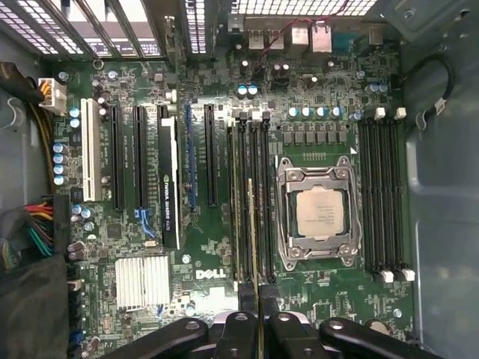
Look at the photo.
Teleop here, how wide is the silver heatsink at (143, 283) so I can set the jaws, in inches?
My estimate is 1.7 inches.
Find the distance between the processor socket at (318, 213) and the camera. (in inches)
Roughly 10.5 inches from the viewpoint.
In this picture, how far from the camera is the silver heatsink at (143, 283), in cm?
25.1 centimetres from the camera.
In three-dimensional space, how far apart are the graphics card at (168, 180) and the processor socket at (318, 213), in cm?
I get 14.1 centimetres.
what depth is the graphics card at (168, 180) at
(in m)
I'd say 0.195 metres.
